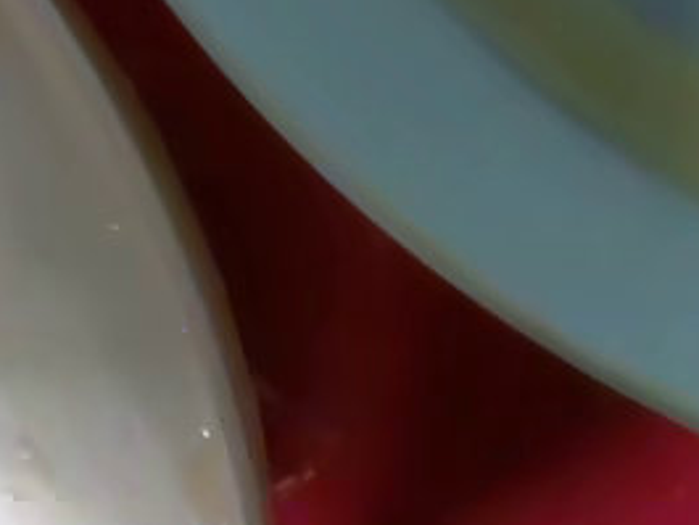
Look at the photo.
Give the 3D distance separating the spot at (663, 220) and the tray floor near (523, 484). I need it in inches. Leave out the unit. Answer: 1.2
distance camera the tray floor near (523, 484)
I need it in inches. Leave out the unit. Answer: 3.6
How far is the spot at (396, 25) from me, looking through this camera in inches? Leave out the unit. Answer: 3.0
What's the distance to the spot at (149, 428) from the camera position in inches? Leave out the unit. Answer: 3.9
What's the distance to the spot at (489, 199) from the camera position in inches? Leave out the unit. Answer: 3.0
